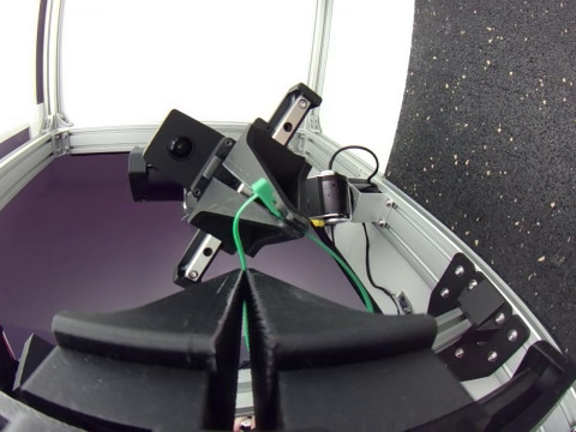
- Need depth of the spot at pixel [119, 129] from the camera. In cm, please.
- Roughly 59.8 cm from the viewpoint.
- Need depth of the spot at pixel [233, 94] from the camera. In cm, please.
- Roughly 69.4 cm from the viewpoint.
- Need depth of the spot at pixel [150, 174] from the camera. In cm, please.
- Roughly 22.0 cm from the viewpoint.
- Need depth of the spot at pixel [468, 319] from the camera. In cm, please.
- Roughly 23.3 cm from the viewpoint.
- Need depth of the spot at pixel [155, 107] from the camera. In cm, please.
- Roughly 63.9 cm from the viewpoint.
